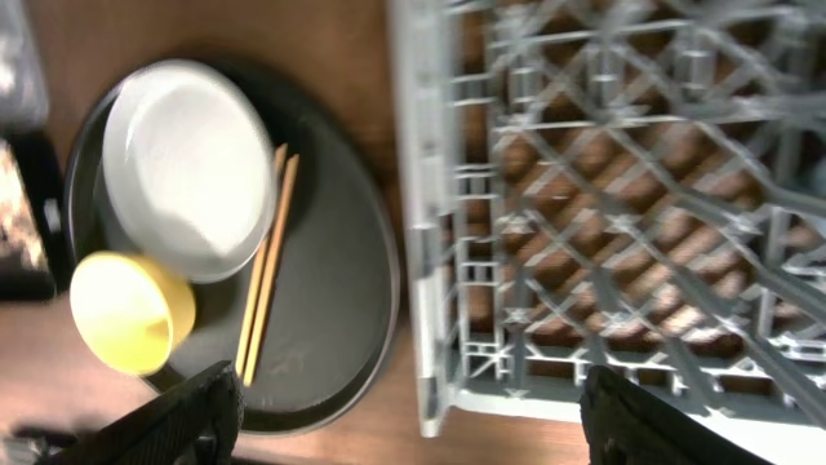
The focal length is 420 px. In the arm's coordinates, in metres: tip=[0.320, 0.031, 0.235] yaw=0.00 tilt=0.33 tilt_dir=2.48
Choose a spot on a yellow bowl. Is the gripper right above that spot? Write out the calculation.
Yellow bowl: at (130, 299)
Spot straight below the gripper: (493, 210)
Error right in the picture ≈ -0.358 m
Error up in the picture ≈ -0.110 m
Picture right, in the arm's axes = (cos(yaw), sin(yaw)) = (cos(0.00), sin(0.00)) = (1.000, 0.000)
Picture up, in the arm's axes = (-sin(yaw), cos(yaw)) = (0.000, 1.000)
Move = error right · picture right + error up · picture up = -0.358 · (1.000, 0.000) + (-0.110) · (0.000, 1.000) = (-0.358, -0.110) m
Target = tip + move = (0.320, 0.031) + (-0.358, -0.110) = (-0.038, -0.079) m
Distance to move = √((-0.358)² + (-0.110)²) = 0.375 m
Lined up (within 0.02 m)? 0.375 ≥ 0.02, so no
